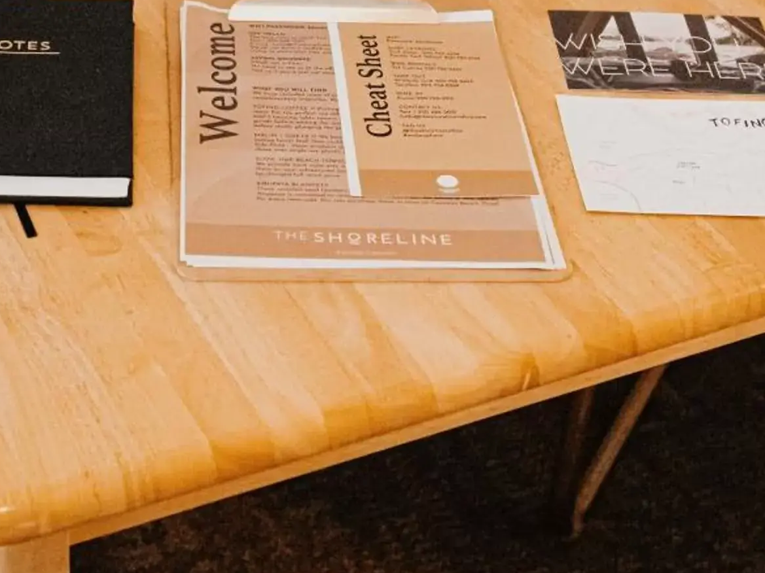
(1) Estimate the real-world distance between the postcard at (709,157) and the black and white photo postcard at (667,52).
Solution: It comes to 0.11 m.
